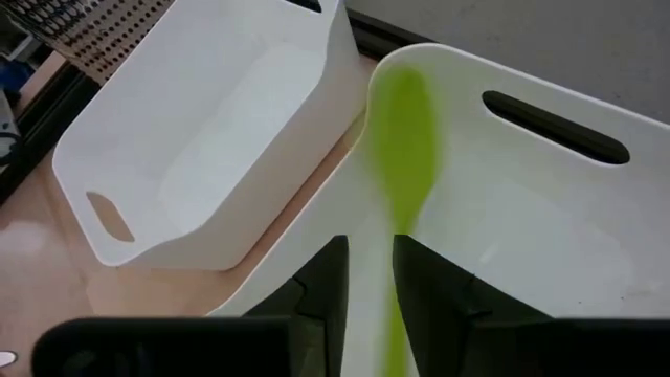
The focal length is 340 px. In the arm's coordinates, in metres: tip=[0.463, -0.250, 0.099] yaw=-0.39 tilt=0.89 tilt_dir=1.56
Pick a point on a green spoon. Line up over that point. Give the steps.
Green spoon: pixel (403, 136)
Where the gripper would land: (424, 291)
Offset right in the image ~ 0.006 m (measured in the arm's xy plane; from this camera angle, the point appears left of the landing spot)
Offset up in the image ~ 0.069 m
Image right, in the arm's axes = (cos(yaw), sin(yaw)) = (cos(-0.39), sin(-0.39)) = (0.925, -0.380)
Image up, in the arm's axes = (-sin(yaw), cos(yaw)) = (0.380, 0.925)
Move = offset right * image right + offset up * image up = 0.006 * (0.925, -0.380) + 0.069 * (0.380, 0.925) = (0.032, 0.062) m
New position = tip + move = (0.463, -0.250) + (0.032, 0.062) = (0.495, -0.188) m
Length of the move = sqrt(0.032**2 + 0.062**2) = 0.070 m
Lined up before the move (within 0.02 m)? 0.070 >= 0.02, so no
